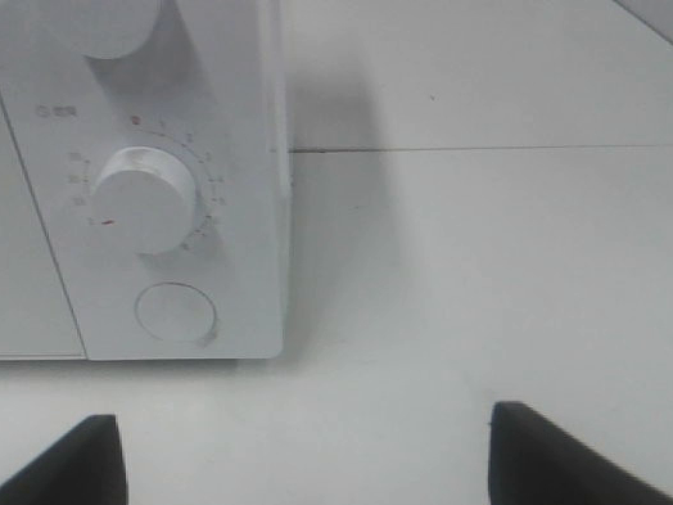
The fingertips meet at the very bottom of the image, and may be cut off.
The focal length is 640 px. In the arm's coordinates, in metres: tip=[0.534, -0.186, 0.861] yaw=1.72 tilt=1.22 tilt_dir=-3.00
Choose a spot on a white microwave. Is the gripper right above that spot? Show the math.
White microwave: at (89, 183)
Going straight down, the gripper lands: below the picture
Gap right in the picture ≈ -0.081 m
Gap up in the picture ≈ 0.150 m
Picture right, in the arm's axes = (cos(yaw), sin(yaw)) = (cos(1.72), sin(1.72)) = (-0.149, 0.989)
Picture up, in the arm's axes = (-sin(yaw), cos(yaw)) = (-0.989, -0.149)
Move = gap right × picture right + gap up × picture up = -0.081 × (-0.149, 0.989) + 0.150 × (-0.989, -0.149) = (-0.136, -0.102) m
New position = tip + move = (0.534, -0.186) + (-0.136, -0.102) = (0.398, -0.288) m
Distance to move = √((-0.136)² + (-0.102)²) = 0.170 m
Lined up (within 0.02 m)? 0.170 ≥ 0.02, so no
